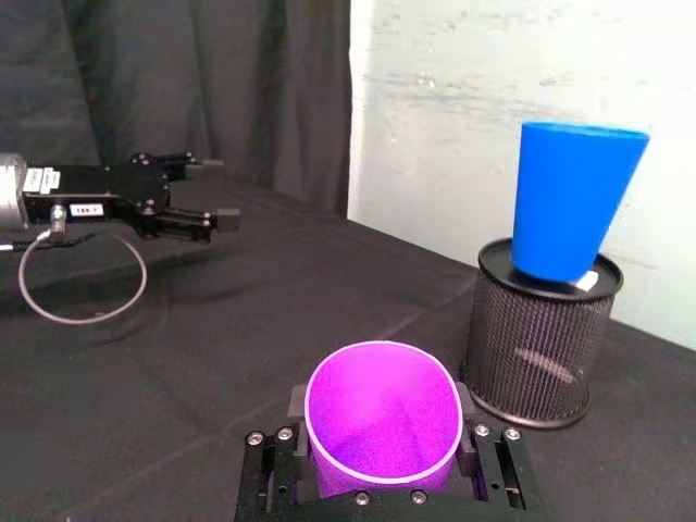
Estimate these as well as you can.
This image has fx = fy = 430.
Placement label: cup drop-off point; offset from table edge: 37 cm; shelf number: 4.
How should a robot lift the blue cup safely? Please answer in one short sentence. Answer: It should grip the cup gently by its sides and lift it straight up, so as not to topple what is beneath it.
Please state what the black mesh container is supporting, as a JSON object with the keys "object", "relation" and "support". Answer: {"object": "blue cup", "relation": "on", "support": "black mesh container"}
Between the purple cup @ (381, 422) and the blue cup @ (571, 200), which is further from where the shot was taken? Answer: The blue cup.
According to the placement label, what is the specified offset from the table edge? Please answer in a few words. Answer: 37 cm
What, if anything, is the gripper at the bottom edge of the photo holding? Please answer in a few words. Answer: A purple cup
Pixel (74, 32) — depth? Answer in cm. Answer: Around 63.9 centimetres.
